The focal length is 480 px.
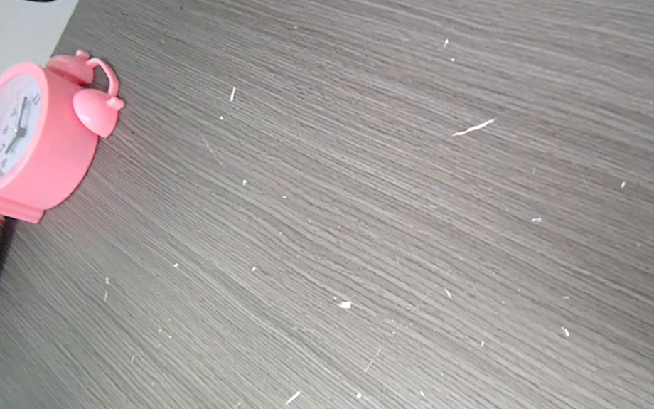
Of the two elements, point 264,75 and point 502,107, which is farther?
point 264,75

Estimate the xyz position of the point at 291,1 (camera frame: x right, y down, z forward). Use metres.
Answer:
(-0.021, -0.132, 0.365)

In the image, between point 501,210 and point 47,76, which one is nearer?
point 501,210

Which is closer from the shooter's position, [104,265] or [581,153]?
[581,153]

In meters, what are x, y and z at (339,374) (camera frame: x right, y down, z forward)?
(0.008, 0.088, 0.259)

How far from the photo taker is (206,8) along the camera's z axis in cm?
41.4

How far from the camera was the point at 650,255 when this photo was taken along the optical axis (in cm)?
18.7

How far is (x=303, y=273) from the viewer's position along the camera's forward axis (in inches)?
11.48

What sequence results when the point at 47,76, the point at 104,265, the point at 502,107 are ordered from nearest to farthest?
the point at 502,107, the point at 104,265, the point at 47,76

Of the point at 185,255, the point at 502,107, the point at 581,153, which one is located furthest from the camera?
the point at 185,255

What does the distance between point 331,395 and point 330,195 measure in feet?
0.359

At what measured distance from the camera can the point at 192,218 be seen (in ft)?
1.171

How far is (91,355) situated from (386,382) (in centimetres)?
23.6

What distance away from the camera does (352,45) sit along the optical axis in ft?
1.054

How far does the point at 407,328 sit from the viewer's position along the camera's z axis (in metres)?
0.244

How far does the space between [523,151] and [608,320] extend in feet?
0.297

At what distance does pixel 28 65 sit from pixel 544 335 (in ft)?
1.439

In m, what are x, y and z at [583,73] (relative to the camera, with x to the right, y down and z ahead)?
(0.131, -0.063, 0.229)

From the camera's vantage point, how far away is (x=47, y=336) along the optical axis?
409 mm

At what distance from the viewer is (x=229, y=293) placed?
0.319m

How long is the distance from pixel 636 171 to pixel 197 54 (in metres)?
0.323

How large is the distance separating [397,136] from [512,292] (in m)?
0.111

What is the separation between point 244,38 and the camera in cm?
38.0
